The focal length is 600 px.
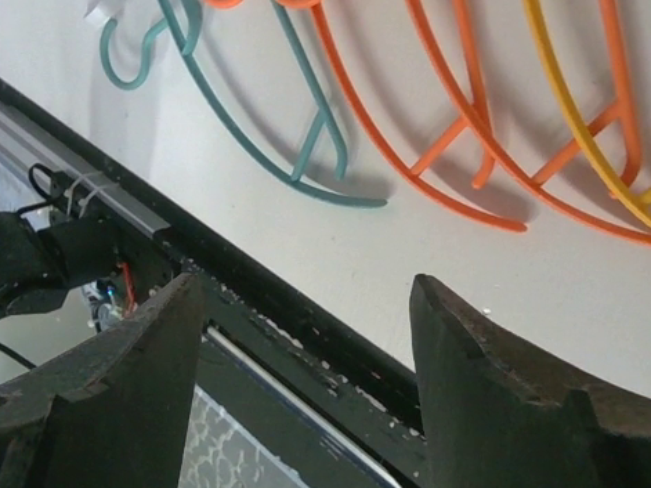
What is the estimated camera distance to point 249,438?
535 millimetres

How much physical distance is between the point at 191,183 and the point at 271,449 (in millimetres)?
239

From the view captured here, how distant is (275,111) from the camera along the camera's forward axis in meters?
0.418

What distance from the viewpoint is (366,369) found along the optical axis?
0.459 m

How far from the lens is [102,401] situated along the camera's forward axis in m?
0.077

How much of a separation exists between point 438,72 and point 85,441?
28.5 cm

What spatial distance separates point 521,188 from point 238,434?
0.349 metres

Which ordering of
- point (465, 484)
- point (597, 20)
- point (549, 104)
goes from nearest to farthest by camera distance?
point (465, 484), point (597, 20), point (549, 104)

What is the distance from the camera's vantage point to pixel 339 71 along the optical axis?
1.180 ft

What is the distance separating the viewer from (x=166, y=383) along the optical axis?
112mm

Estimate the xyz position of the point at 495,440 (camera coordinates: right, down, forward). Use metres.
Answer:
(0.024, 0.027, 0.085)

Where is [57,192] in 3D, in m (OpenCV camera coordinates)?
(-0.275, -0.053, 0.602)

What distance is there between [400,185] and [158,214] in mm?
265

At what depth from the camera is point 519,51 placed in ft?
1.013

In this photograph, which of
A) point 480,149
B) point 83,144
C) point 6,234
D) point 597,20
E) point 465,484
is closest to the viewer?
point 465,484

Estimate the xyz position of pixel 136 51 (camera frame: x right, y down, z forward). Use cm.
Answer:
(-16.0, -16.2, 49.2)

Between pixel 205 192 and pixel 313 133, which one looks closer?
pixel 313 133

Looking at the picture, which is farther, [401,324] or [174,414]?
[401,324]

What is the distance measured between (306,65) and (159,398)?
1.030 feet

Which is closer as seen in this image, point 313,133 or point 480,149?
point 480,149

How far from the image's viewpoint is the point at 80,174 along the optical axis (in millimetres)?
585

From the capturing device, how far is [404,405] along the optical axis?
437 millimetres

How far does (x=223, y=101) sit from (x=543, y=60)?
247mm
